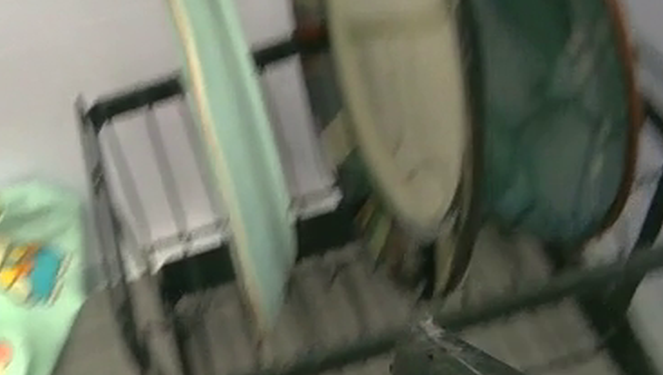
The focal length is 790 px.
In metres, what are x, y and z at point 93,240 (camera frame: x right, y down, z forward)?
(-0.205, 0.045, 0.654)

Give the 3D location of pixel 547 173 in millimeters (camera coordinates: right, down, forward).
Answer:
(81, -5, 323)

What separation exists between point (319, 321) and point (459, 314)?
0.281 m

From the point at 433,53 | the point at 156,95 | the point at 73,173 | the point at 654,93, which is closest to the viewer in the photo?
the point at 433,53

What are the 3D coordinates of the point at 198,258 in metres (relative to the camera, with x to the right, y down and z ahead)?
(-0.104, 0.055, 0.602)

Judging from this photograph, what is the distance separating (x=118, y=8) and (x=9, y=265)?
0.250m

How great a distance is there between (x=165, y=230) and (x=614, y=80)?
466mm

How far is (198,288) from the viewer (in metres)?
0.617

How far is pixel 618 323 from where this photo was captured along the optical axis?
0.540 m

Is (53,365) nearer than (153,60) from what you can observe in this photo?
No

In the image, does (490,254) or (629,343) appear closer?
(629,343)

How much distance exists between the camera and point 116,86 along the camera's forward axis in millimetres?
563

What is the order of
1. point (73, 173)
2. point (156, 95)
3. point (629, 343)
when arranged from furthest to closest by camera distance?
1. point (73, 173)
2. point (629, 343)
3. point (156, 95)

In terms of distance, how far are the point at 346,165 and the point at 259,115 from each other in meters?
0.152

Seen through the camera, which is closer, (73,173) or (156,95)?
(156,95)

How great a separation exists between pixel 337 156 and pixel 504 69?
6.36 inches

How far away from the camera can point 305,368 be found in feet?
1.088

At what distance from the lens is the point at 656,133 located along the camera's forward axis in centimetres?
40.0

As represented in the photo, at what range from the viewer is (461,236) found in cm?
31.3

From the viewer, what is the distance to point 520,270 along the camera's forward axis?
0.624 meters

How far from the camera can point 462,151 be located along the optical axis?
1.008 ft

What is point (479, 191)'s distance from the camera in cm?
30.2

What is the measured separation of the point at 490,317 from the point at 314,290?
0.298 m
